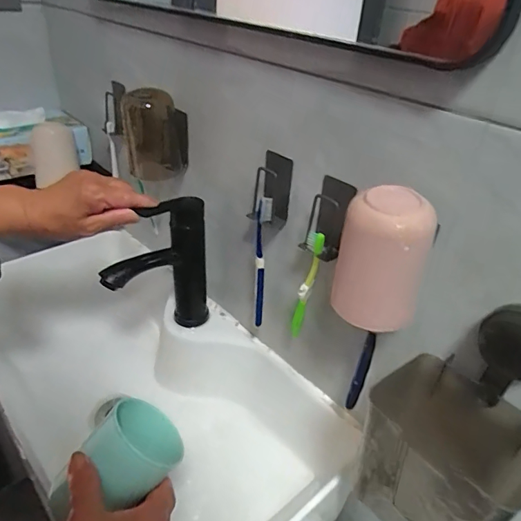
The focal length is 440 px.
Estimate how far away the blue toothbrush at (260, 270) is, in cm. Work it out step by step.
Opposite edges: (266, 198), (255, 325)
Actual size parallel to the image plane ≈ 15.2 cm
Apparent size = sqrt((266 - 255)^2 + (325 - 198)^2) = 127 px
Depth = focal length * actual size / apparent size = 440 * 15.2 / 127 = 52.7 cm
